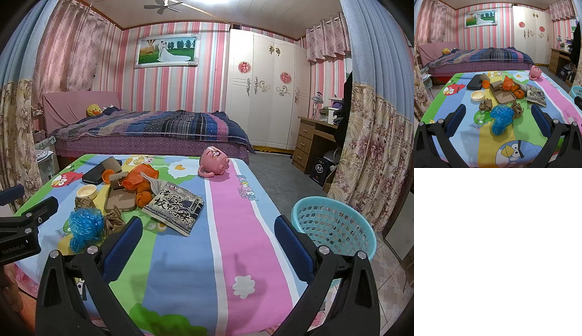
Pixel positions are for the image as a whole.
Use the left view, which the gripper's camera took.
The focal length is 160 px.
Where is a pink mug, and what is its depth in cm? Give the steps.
Location: (214, 161)
Endpoints: (205, 177), (220, 150)
Size in the image = √((220 - 205)² + (177 - 150)²) = 31 px
Real size ≈ 9.4 cm
Distance from the camera = focal length · real size / size in the image = 160 · 9.4 / 31 = 48.5 cm
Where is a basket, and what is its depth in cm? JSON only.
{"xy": [334, 225], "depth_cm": 34.1}
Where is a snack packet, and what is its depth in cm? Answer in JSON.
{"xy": [174, 209], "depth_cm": 29.2}
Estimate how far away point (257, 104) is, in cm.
239.3
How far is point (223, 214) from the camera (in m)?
0.325
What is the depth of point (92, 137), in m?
1.172
